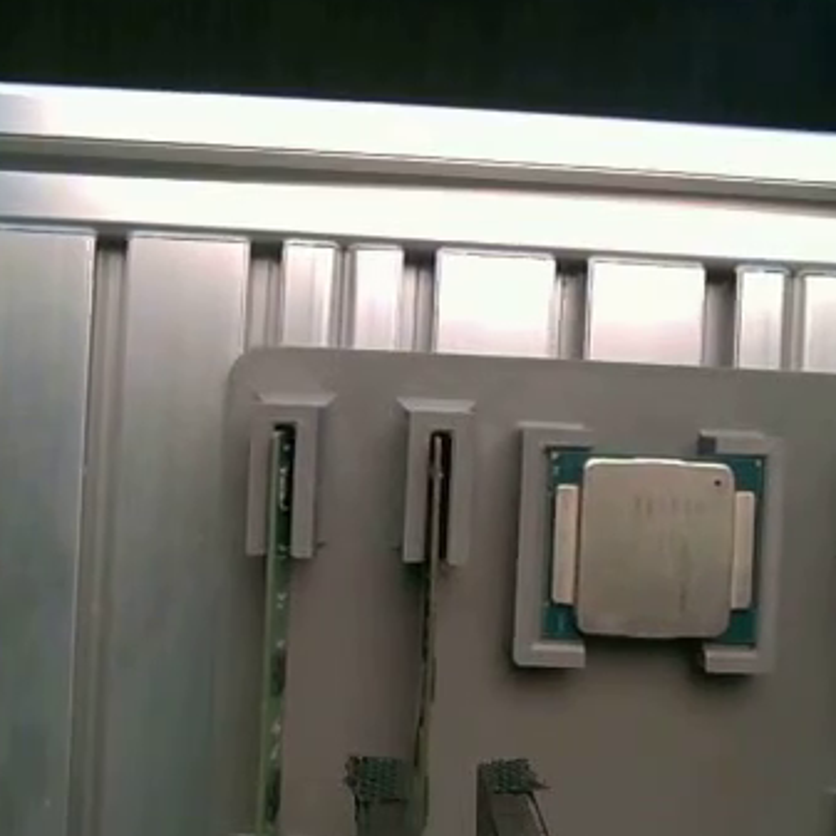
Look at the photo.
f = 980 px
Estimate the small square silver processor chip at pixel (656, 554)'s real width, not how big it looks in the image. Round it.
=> 0.04 m
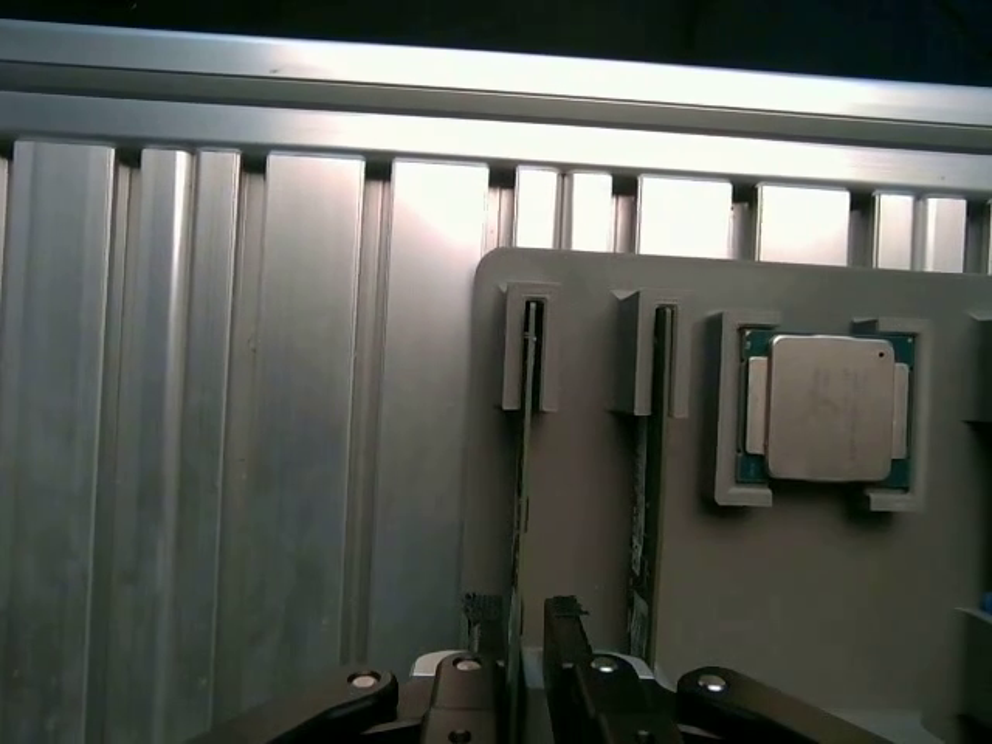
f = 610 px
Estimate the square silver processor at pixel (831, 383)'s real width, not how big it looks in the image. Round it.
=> 0.04 m
